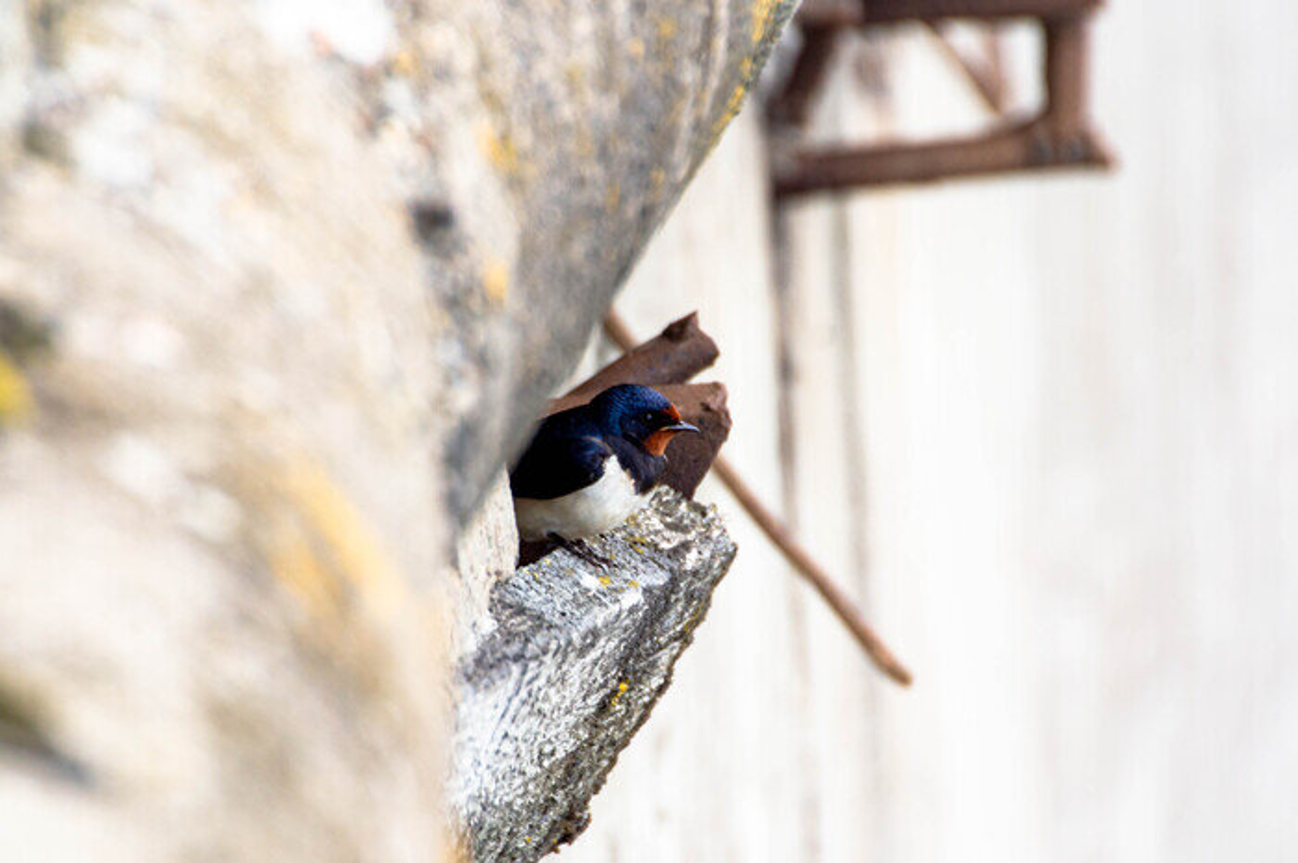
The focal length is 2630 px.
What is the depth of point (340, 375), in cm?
48.0
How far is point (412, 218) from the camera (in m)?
0.503
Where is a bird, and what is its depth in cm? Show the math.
Pixel: (594, 464)
Endpoints: (520, 531), (666, 399)
Apparent size = √((666 − 520)² + (531 − 399)²) = 197 px
Physical size ≈ 5.8 cm
Distance from the camera = focal length × physical size ÷ apparent size = 2630 × 5.8 ÷ 197 = 77.4 cm
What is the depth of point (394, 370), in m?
0.493
